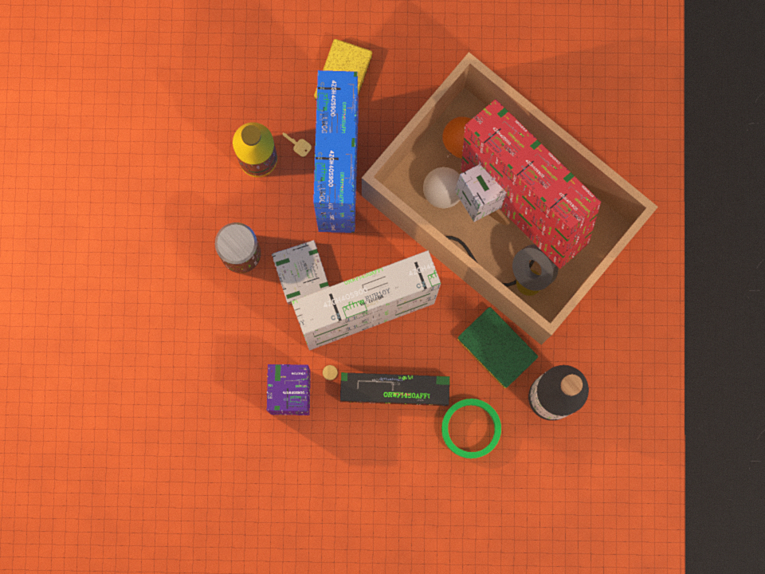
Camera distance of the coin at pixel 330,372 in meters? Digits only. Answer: 3.0
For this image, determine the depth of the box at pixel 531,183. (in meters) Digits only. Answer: 2.8
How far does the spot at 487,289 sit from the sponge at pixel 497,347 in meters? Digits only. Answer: 0.1
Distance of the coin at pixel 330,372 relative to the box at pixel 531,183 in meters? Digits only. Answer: 0.5
